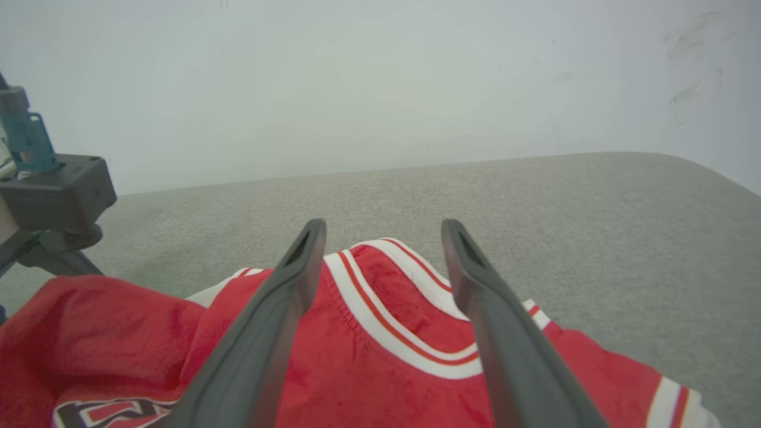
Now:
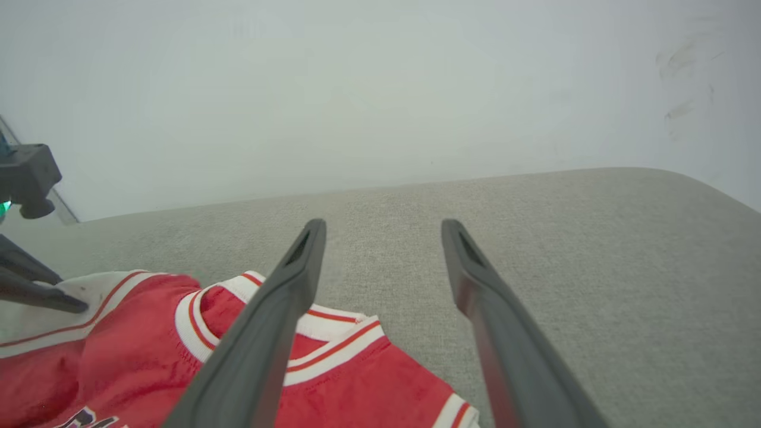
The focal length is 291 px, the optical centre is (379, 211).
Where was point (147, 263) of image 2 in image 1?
[126, 245]
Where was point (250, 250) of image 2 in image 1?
[234, 233]
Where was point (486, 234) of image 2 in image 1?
[483, 218]
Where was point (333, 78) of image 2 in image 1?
[325, 54]
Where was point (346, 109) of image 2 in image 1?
[339, 87]
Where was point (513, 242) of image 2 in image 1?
[511, 227]
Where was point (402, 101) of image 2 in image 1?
[397, 80]
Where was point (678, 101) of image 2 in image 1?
[685, 85]
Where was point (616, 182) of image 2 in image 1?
[619, 166]
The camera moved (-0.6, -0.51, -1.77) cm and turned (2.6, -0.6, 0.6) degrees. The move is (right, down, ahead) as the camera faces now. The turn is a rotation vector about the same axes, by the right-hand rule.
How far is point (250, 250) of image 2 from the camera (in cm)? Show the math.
Match in image 1: (234, 233)
Lens distortion: small
Corrected for the turn = (234, 233) rotated by (-2.6, 0.6, -0.6) degrees = (237, 248)
Parallax in x = 237 - 250 = -13 px
Pixels from centre = 237 - 379 = -142 px
Depth = (focal length * move right - pixels from centre * move ahead) / parallax = (291 * (-0.6) - (-142) * (-1.77)) / (-13) = (-174.6 - 251.34) / (-13) = -425.94 / (-13) = 32.8 cm
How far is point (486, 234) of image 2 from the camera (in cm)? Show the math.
Match in image 1: (483, 218)
Lens distortion: small
Corrected for the turn = (483, 218) rotated by (-2.6, 0.6, -0.6) degrees = (487, 230)
Parallax in y = 230 - 234 = -4 px, too small to triangulate
Estimated depth ~ 28.8 cm
